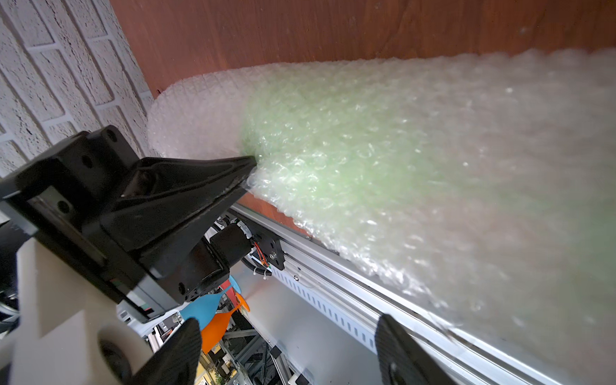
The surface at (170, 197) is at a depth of 12.3 centimeters.
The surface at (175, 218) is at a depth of 12.7 centimeters.
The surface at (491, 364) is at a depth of 20.7 centimeters.
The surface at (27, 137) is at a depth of 41.0 centimeters.
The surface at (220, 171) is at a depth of 14.2 centimeters.
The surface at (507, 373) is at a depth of 20.2 centimeters.
